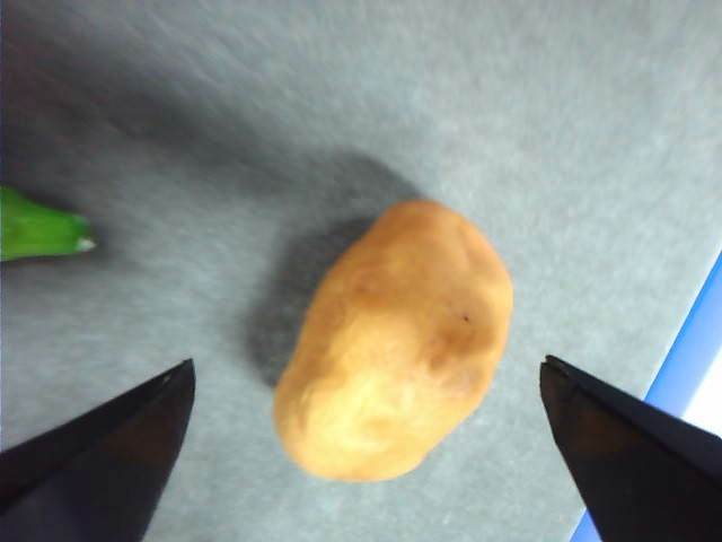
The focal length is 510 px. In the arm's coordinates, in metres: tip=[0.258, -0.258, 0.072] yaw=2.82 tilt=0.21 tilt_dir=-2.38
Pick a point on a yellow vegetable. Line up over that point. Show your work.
Yellow vegetable: at (402, 341)
Going straight down, the gripper lands at: (365, 362)
Error right in the image ≈ 0.010 m
Error up in the image ≈ 0.004 m
Image right, in the arm's axes = (cos(yaw), sin(yaw)) = (cos(2.82), sin(2.82)) = (-0.949, 0.316)
Image up, in the arm's axes = (-sin(yaw), cos(yaw)) = (-0.316, -0.949)
Move = error right × image right + error up × image up = 0.010 × (-0.949, 0.316) + 0.004 × (-0.316, -0.949) = (-0.011, -0.001) m
New position = tip + move = (0.258, -0.258) + (-0.011, -0.001) = (0.247, -0.259) m
Distance to move = √((-0.011)² + (-0.001)²) = 0.011 m
Lined up before the move (within 0.02 m)? 0.011 < 0.02, so yes
